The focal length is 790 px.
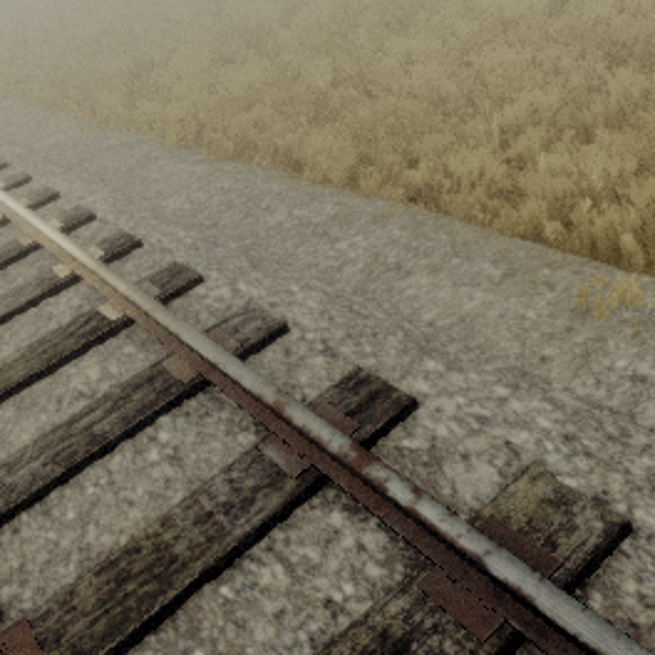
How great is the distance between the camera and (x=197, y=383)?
453 centimetres

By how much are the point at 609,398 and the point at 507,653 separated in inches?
55.8

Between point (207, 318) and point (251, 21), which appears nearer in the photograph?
point (207, 318)

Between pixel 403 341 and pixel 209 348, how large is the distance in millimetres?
1054

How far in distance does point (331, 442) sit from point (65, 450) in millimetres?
1740

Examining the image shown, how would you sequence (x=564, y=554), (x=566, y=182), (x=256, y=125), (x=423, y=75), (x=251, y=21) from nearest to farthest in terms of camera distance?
(x=564, y=554)
(x=566, y=182)
(x=423, y=75)
(x=256, y=125)
(x=251, y=21)

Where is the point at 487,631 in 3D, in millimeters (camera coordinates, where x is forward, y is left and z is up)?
(2614, -534, -985)

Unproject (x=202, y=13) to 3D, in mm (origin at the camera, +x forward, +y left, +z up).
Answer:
(16631, 2565, 6628)

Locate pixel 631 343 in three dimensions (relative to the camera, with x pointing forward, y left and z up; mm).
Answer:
(3806, -1512, -75)

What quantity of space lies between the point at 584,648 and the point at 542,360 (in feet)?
6.04

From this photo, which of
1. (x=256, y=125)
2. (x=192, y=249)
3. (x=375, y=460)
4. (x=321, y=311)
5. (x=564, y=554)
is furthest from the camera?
(x=256, y=125)

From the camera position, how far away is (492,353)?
4.13 m

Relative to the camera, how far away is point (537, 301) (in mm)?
4370

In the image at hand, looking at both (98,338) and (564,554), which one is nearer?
(564,554)

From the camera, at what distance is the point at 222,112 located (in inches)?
408

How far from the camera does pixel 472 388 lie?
3.76m

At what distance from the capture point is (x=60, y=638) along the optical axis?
10.9ft

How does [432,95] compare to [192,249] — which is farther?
[432,95]

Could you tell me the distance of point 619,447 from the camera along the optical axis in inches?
125

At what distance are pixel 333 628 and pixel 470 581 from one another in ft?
1.76

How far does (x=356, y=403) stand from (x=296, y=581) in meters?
0.96

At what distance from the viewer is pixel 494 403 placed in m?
3.62

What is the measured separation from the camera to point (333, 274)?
215 inches
